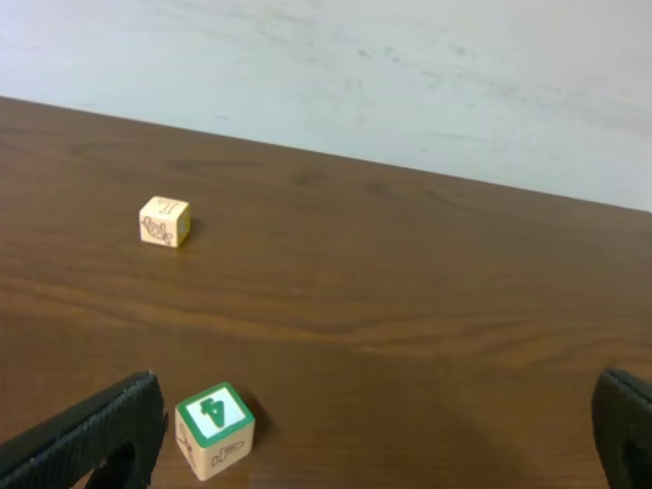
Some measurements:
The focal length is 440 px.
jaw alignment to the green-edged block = left 7.9 cm and down 10.1 cm
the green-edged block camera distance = 22.2 cm
